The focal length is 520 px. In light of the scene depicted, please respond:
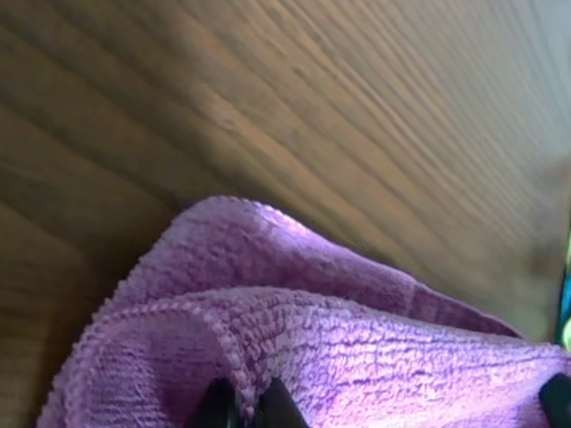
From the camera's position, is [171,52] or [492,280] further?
[492,280]

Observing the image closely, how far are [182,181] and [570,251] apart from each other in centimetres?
45.0

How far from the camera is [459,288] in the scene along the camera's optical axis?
0.963 ft

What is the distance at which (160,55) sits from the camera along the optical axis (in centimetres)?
12.8

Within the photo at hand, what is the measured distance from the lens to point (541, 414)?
285mm

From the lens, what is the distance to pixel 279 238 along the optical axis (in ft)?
0.48

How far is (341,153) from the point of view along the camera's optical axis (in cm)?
19.4

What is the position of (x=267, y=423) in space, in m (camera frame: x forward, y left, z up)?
(0.074, 0.003, -0.030)

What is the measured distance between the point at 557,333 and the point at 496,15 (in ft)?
0.98

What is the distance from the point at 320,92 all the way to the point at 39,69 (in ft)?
0.33

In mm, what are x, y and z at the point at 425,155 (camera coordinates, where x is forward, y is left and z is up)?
(249, -64, 27)

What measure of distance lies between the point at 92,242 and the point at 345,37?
12.1cm

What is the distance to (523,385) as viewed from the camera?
0.854 feet

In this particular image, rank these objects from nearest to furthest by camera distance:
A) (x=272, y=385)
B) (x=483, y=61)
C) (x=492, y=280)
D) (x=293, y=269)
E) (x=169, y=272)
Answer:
(x=272, y=385) < (x=169, y=272) < (x=293, y=269) < (x=483, y=61) < (x=492, y=280)

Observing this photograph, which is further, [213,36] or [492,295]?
[492,295]

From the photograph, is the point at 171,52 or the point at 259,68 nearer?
the point at 171,52

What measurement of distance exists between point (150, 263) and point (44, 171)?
3.2 centimetres

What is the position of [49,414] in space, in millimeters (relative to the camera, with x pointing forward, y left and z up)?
(106, 50, -42)

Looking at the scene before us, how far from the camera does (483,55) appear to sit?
29.7 cm

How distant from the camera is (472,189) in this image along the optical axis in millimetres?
297

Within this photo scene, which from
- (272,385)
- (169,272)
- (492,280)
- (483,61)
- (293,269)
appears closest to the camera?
(272,385)

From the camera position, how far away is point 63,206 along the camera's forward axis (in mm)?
111

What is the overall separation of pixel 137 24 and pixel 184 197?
0.04 metres
